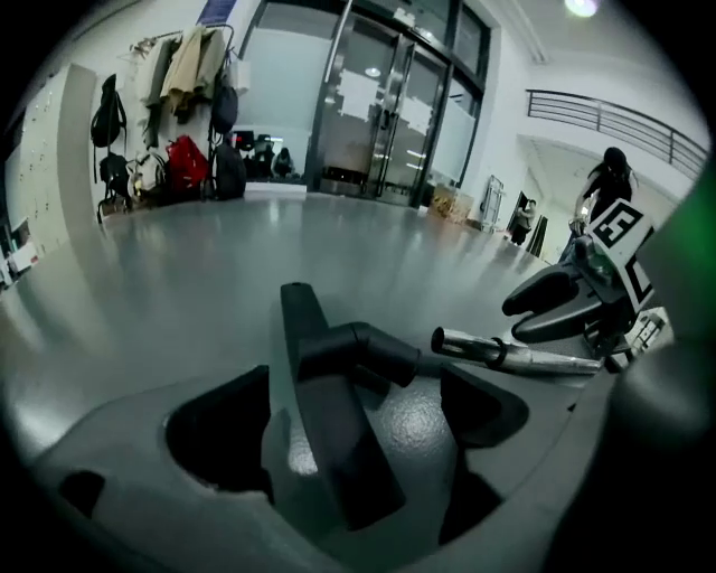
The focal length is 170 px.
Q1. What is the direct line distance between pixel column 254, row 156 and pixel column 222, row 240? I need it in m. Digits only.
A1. 1.692

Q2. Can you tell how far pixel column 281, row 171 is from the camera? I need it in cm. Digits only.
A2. 157.4

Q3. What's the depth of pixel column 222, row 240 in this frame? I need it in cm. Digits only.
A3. 41.3

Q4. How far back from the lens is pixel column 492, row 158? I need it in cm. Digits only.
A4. 213.6

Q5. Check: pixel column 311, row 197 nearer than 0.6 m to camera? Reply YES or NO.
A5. NO

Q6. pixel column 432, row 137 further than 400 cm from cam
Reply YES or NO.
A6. NO

